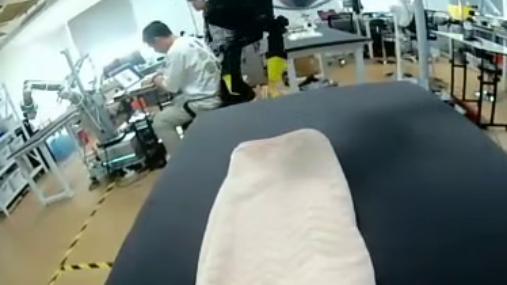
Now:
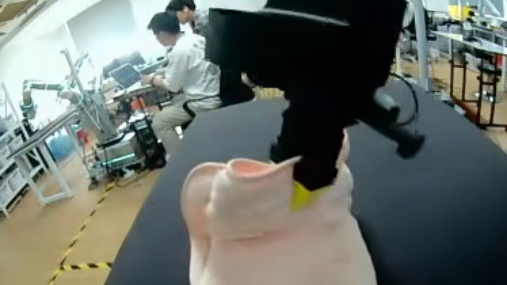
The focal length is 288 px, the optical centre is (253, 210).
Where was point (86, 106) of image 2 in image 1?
[86, 106]
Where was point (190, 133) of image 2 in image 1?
[191, 132]
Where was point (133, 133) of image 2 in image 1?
[134, 133]
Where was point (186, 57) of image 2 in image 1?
[182, 57]
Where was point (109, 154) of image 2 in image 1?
[109, 154]
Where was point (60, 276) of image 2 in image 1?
[61, 276]
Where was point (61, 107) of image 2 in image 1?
[62, 108]
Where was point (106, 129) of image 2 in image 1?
[107, 129]
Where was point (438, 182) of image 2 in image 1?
[438, 181]
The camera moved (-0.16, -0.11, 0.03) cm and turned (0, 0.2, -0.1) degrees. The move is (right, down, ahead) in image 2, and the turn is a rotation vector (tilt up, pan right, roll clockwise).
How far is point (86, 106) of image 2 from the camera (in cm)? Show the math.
In image 1: (86, 106)
Lens distortion: too large to triangulate
Depth: about 229.9 cm
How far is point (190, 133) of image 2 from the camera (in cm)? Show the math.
In image 1: (191, 132)
Lens distortion: small
Without the rotation = (191, 132) rotated by (0, -0.2, 0.1) degrees = (190, 132)
Shift in y = 132 - 133 = -1 px, too small to triangulate
Depth: about 73.3 cm
